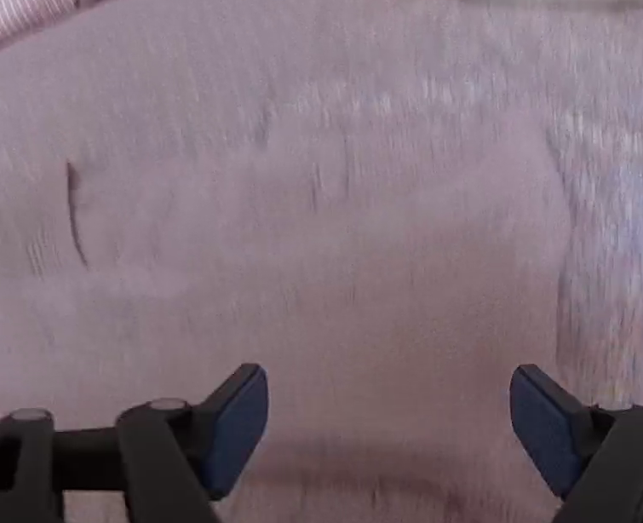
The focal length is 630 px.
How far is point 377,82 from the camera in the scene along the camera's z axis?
0.403m

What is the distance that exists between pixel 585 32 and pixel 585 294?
259mm

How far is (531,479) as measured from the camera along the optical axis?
167 mm

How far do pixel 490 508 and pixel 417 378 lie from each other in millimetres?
55

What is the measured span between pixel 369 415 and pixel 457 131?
18.0 centimetres

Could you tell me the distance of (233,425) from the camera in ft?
0.351

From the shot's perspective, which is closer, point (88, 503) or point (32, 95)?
point (88, 503)

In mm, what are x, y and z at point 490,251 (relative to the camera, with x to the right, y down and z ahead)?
(66, -4, 242)

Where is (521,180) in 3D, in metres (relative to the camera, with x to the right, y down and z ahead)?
(0.087, -0.035, 0.266)

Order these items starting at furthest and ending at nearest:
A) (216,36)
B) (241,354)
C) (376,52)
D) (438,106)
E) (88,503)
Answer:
(216,36) > (376,52) > (438,106) > (241,354) > (88,503)

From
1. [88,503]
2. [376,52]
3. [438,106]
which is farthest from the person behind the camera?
[376,52]

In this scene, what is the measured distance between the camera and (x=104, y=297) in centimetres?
29.6

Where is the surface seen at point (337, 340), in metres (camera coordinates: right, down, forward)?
(0.006, 0.029, 0.236)

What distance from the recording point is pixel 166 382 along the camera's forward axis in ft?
0.796

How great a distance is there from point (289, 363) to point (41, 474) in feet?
0.530

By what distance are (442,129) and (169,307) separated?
17.1cm

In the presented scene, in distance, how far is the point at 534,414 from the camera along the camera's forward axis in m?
0.108

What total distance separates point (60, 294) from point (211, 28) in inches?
15.74

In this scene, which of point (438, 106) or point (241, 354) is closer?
point (241, 354)

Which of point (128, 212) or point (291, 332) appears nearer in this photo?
point (291, 332)

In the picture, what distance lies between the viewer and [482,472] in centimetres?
17.6

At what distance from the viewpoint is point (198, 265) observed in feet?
0.978

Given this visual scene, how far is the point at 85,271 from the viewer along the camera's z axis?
320mm
